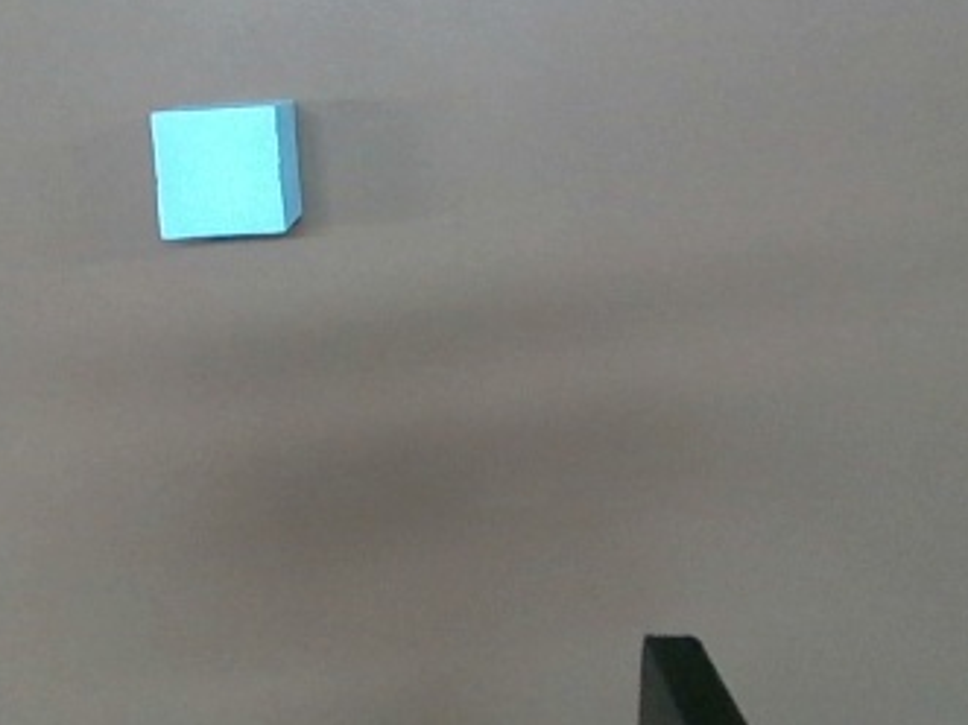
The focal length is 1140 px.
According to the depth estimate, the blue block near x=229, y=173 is 0.544 m from the camera.
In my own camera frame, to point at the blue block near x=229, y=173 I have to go up.
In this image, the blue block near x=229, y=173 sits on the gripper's left.
